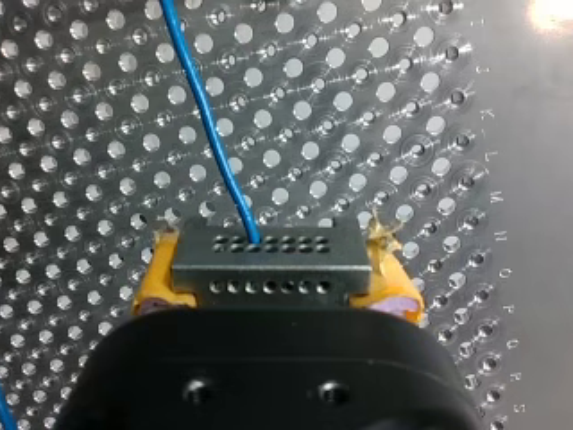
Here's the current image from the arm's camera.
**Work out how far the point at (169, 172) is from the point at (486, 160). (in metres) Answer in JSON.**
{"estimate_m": 0.158}

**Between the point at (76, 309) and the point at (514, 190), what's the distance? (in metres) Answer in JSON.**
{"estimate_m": 0.249}

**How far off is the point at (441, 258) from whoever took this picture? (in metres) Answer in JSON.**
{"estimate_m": 0.276}

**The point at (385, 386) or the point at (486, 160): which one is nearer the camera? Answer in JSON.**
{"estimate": "point at (385, 386)"}

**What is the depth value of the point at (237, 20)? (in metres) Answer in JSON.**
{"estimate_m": 0.255}

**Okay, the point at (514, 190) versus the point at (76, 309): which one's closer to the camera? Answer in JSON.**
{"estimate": "point at (514, 190)"}

